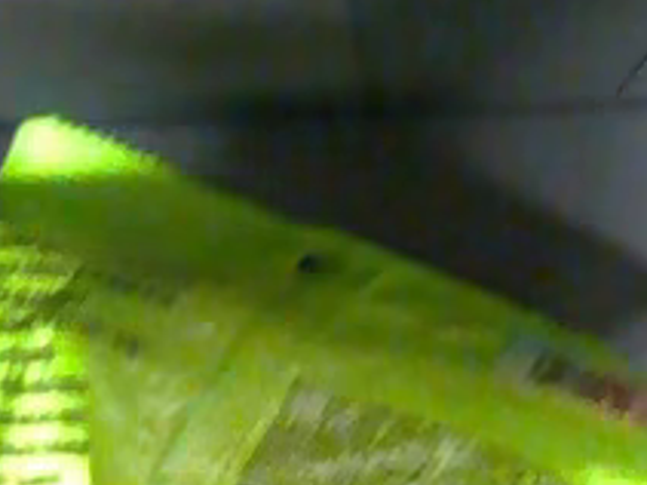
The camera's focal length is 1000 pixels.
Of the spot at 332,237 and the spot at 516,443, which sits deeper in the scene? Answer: spot at 332,237
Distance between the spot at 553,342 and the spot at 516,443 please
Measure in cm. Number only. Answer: 1.8
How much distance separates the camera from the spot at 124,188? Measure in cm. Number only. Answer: 17.4
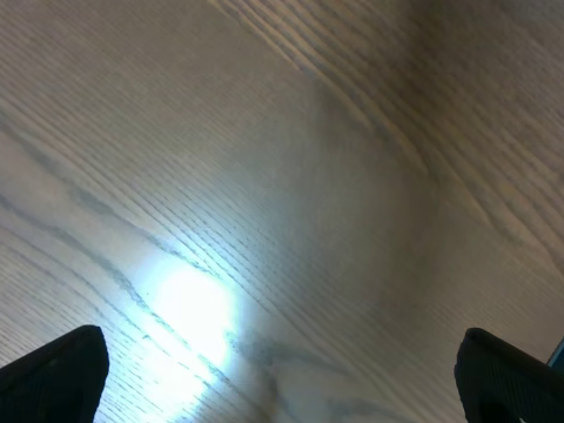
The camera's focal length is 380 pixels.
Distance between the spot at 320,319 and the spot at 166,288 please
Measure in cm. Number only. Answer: 13.9
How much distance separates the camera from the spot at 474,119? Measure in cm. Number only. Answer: 32.5
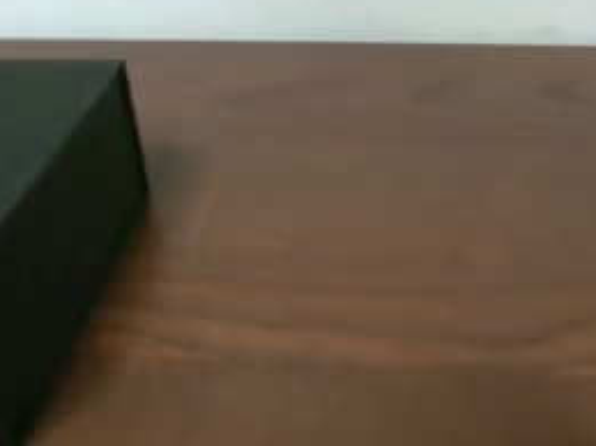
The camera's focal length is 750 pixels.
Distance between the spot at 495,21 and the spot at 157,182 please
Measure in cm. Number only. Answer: 30.3
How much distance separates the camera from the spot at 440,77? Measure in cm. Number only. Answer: 53.4
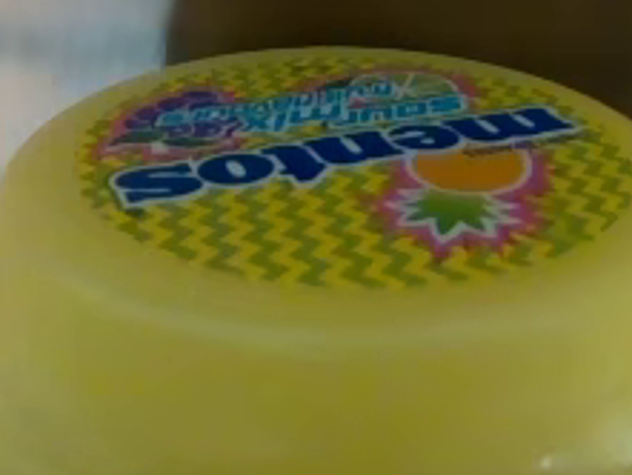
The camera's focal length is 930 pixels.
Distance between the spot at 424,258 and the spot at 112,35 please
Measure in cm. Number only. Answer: 5.3
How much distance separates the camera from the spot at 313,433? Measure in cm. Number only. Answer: 5.1
